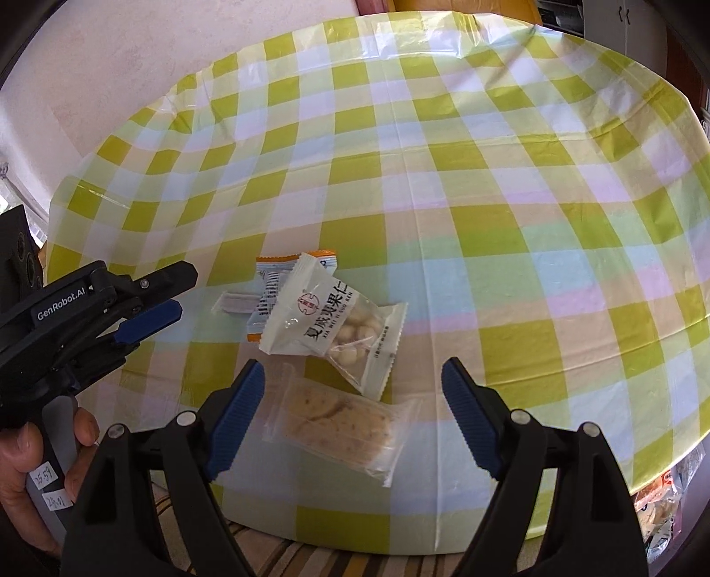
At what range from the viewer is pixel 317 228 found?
0.238 meters

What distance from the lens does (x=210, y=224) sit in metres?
0.290

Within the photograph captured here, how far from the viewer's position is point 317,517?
12.1cm

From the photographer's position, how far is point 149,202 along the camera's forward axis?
0.328 metres

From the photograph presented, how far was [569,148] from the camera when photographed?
21.1 centimetres

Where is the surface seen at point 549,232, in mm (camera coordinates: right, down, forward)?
(163, -50, 182)

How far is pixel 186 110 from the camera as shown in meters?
0.371

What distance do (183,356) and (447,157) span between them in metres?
0.323

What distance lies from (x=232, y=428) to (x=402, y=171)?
0.860 ft

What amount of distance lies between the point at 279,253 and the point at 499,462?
21.9 centimetres

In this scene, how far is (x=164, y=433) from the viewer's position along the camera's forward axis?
60 mm

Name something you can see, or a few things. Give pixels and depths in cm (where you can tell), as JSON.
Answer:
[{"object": "small clear bar packet", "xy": [232, 303]}, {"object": "checked table", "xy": [444, 156], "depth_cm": 25.7}, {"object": "white nut packet", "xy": [337, 331], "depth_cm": 15.2}, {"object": "orange-trimmed packet", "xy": [270, 284], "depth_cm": 16.9}, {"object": "clear cracker packet", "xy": [342, 419]}]

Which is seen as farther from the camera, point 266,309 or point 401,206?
point 401,206

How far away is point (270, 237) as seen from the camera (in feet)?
0.811

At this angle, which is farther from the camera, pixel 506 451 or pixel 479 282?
pixel 479 282

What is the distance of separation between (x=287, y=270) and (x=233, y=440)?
126mm

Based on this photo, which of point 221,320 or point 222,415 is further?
point 221,320

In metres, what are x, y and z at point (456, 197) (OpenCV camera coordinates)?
(0.092, -0.084, 0.222)
